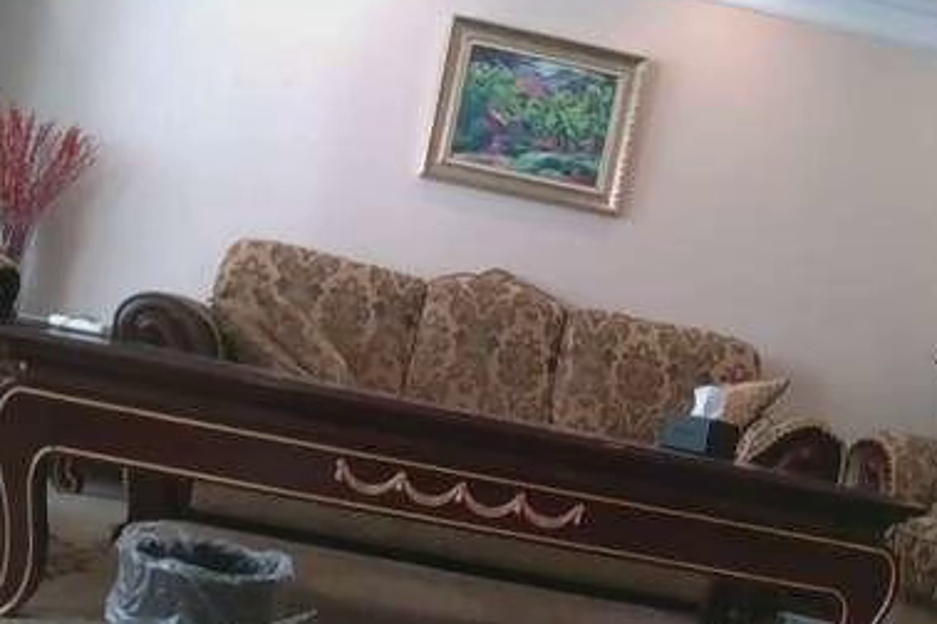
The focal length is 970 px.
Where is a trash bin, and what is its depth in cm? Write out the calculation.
Position in the image: (187, 588)
Edge pixels: (107, 598), (288, 598)
Apparent size = 288 - 107 = 181 px
Actual size: about 23.3 cm
Depth = focal length * actual size / apparent size = 970 * 23.3 / 181 = 124.9 cm
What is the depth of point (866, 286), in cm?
395.8
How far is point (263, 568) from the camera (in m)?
1.408
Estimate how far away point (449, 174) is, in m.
3.857
